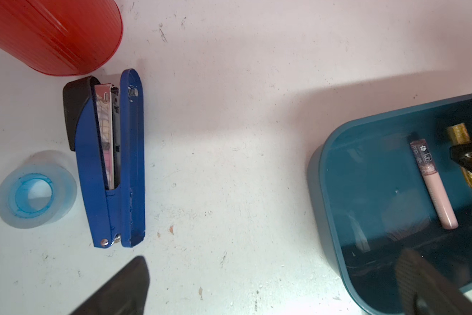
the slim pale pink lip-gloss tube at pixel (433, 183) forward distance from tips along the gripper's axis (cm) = 17.4
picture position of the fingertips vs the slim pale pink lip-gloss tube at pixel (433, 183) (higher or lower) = lower
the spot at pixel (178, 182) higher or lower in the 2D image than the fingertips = higher
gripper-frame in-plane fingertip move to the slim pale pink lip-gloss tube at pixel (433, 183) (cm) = right by 20.7 / down by 9.4
